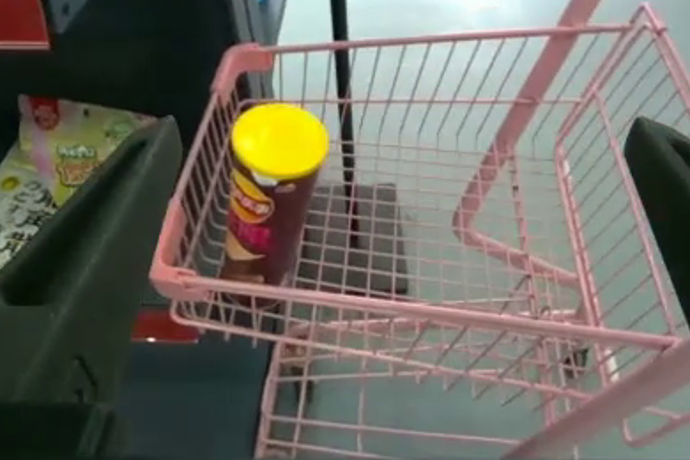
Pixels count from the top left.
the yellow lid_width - 6.7cm
